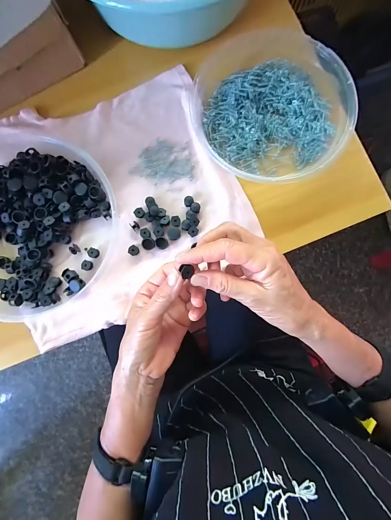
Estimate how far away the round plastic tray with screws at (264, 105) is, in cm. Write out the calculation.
Edge pixels: (189, 105), (358, 105)
Actual size ≈ 22.4 cm
Apparent size = 358 - 189 = 169 px
Focal length ≈ 250 px
Distance from the camera = focal length × actual size / apparent size = 250 × 22.4 / 169 = 33.1 cm
